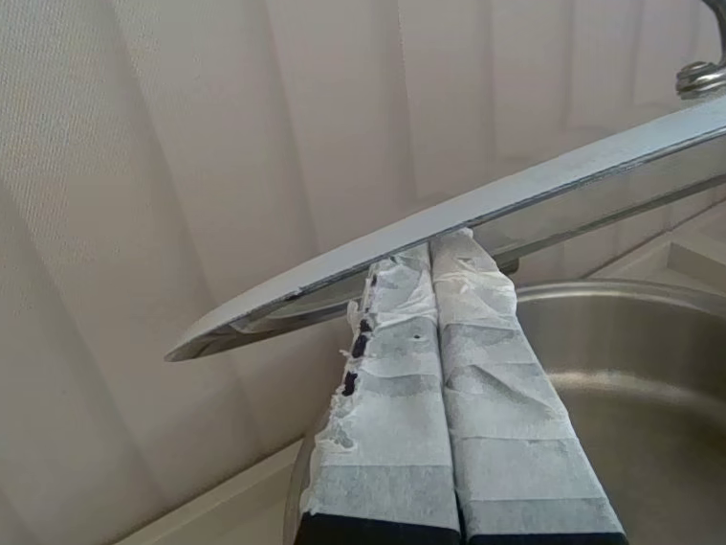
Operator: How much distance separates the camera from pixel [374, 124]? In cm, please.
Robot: It's 37.6 centimeters away.
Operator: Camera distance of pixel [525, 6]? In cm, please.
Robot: 39.6 centimeters.
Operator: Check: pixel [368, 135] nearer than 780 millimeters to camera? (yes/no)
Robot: yes
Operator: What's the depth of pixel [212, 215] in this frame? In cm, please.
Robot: 34.5 centimeters from the camera.
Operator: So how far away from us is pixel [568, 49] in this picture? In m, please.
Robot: The camera is 0.433 meters from pixel [568, 49].
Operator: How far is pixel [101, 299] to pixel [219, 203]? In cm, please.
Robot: About 8.0 centimeters, straight-line.
